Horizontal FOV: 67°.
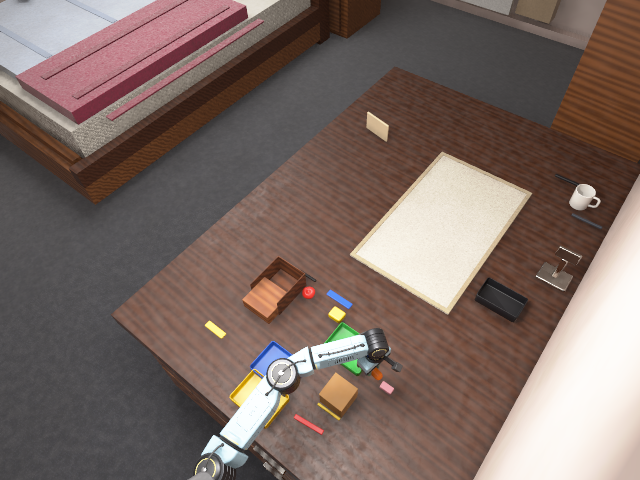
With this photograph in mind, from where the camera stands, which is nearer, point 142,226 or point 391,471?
point 391,471

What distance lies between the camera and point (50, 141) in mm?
3325

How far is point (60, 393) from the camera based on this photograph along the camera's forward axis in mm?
2643

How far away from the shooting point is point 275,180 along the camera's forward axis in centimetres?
247.8

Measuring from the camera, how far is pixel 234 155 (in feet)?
12.244

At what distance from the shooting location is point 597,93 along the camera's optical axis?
241.7cm

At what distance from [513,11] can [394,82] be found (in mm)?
2560

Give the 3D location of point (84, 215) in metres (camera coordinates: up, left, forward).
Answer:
(0.173, 1.667, 3.413)

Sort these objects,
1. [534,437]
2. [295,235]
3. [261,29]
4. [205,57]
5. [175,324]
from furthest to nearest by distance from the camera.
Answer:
[261,29], [205,57], [295,235], [175,324], [534,437]

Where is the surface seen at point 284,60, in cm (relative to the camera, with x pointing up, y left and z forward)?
(159.9, 31.6, 429.6)

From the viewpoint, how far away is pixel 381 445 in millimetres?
1691

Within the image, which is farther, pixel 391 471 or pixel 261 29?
pixel 261 29

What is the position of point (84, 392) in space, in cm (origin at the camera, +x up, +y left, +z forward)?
(-83.5, 129.0, 264.2)

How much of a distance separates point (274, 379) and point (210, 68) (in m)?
3.003

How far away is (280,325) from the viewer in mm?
1983

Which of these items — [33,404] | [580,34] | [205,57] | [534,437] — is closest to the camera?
[534,437]

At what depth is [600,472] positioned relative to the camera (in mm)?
527

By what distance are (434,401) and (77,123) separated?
8.968ft

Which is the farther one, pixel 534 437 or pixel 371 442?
pixel 371 442

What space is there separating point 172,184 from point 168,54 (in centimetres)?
91.3

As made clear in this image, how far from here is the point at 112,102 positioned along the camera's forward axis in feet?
10.587

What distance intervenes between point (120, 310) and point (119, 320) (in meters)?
0.048

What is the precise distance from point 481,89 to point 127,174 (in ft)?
9.710
